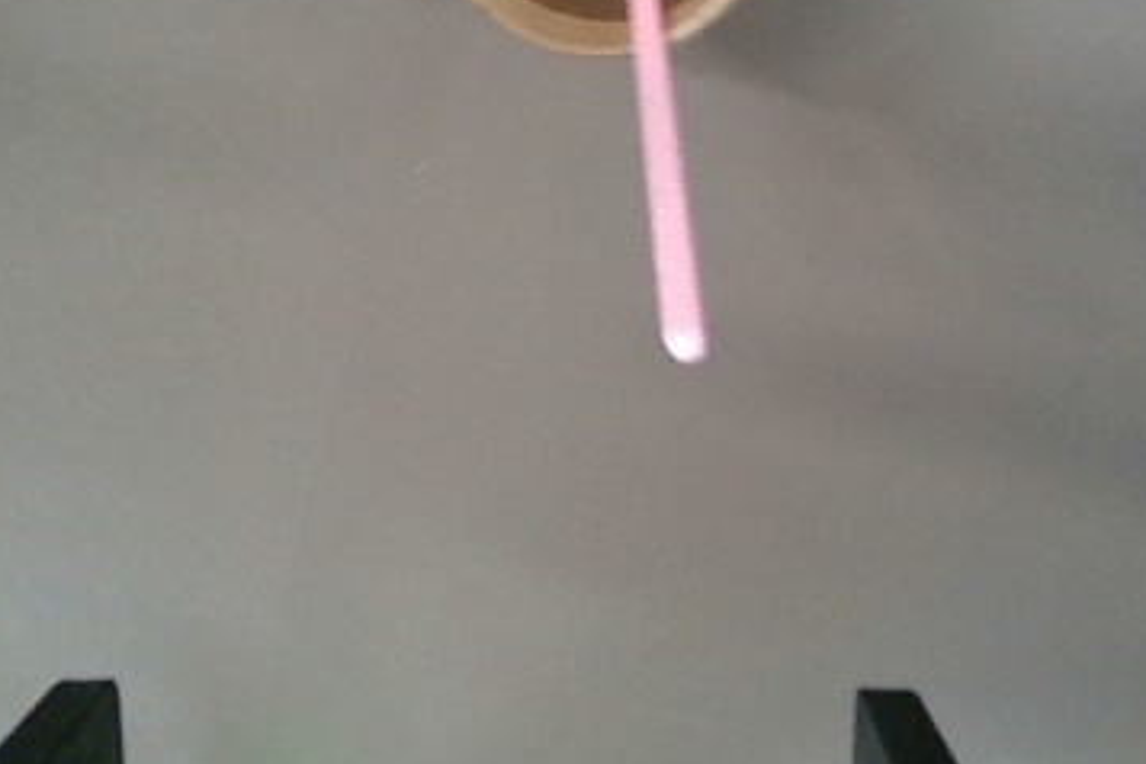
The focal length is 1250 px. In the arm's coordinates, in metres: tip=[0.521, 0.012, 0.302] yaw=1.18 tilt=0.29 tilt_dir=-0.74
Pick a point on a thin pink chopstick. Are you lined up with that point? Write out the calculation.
Thin pink chopstick: pixel (678, 290)
Going straight down, the gripper lands at: (630, 109)
Gap right in the image ≈ 0.021 m
Gap up in the image ≈ 0.017 m (measured parallel to the ground, though from here the point appears below the landing spot)
Image right, in the arm's axes = (cos(yaw), sin(yaw)) = (cos(1.18), sin(1.18)) = (0.381, 0.925)
Image up, in the arm's axes = (-sin(yaw), cos(yaw)) = (-0.925, 0.381)
Move = gap right × image right + gap up × image up = 0.021 × (0.381, 0.925) + 0.017 × (-0.925, 0.381) = (-0.008, 0.026) m
New position = tip + move = (0.521, 0.012) + (-0.008, 0.026) = (0.513, 0.038) m
Distance to move = √((-0.008)² + 0.026²) = 0.027 m
Lined up (within 0.02 m)? 0.027 ≥ 0.02, so no
